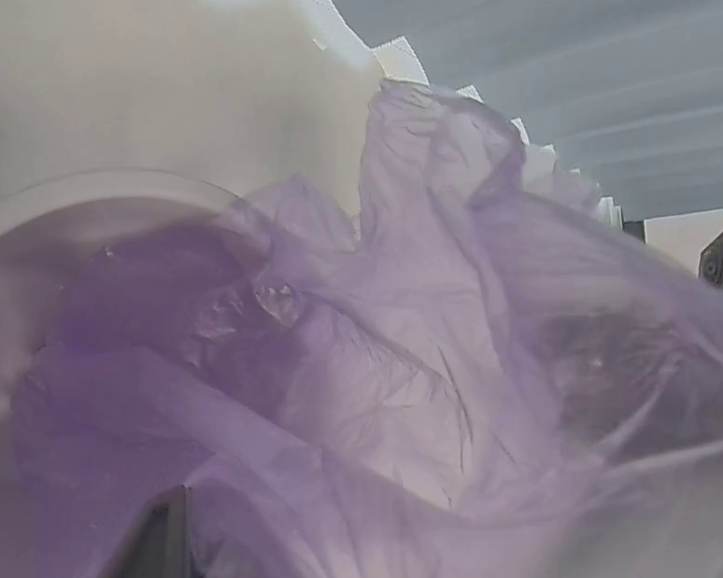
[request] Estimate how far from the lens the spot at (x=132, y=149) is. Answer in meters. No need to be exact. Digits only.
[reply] 0.36
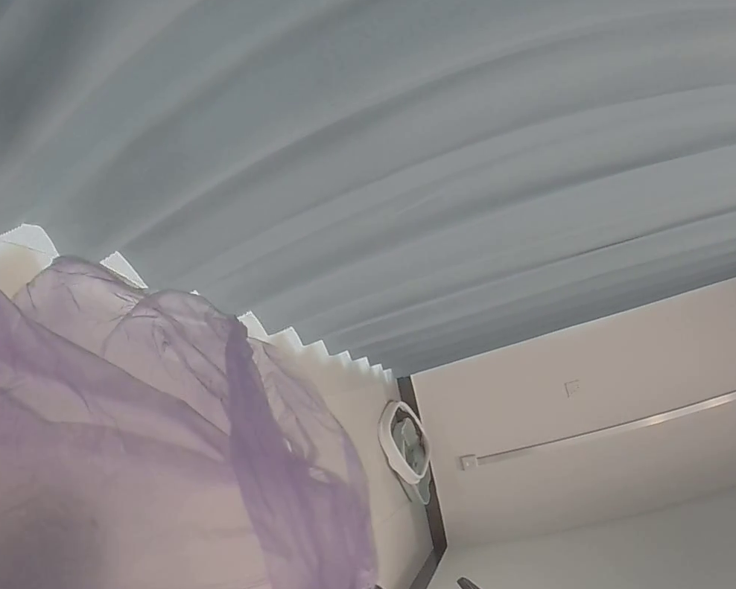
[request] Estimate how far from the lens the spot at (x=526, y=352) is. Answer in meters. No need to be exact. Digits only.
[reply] 1.95
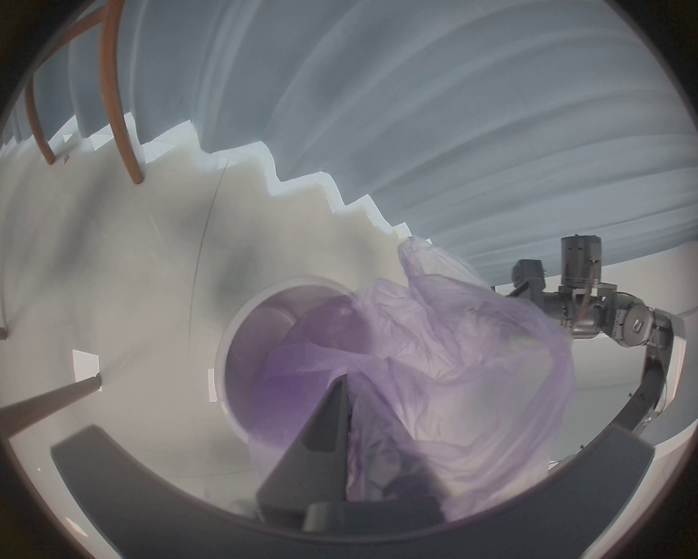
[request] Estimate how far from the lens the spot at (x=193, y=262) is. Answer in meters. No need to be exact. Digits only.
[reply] 0.30
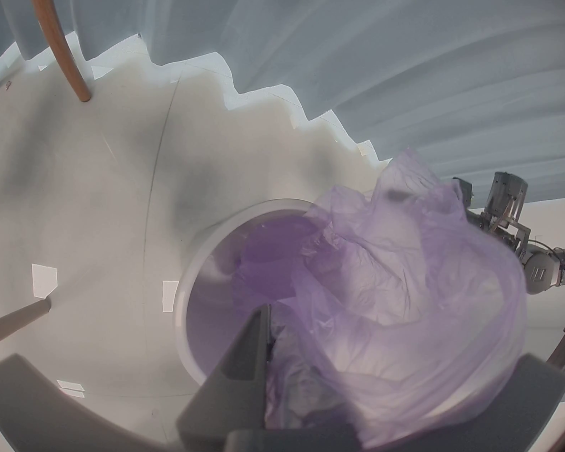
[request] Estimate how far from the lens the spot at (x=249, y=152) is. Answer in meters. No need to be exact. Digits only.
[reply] 0.38
